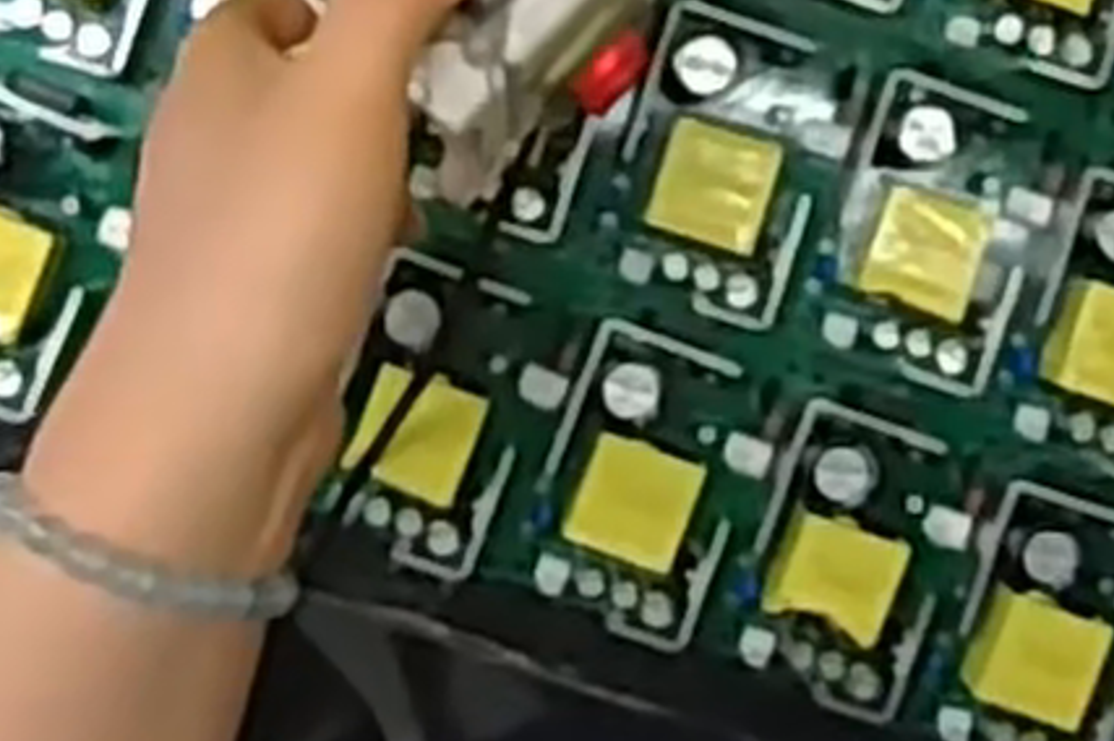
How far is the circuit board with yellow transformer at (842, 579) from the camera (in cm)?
54.4
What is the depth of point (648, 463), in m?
0.52
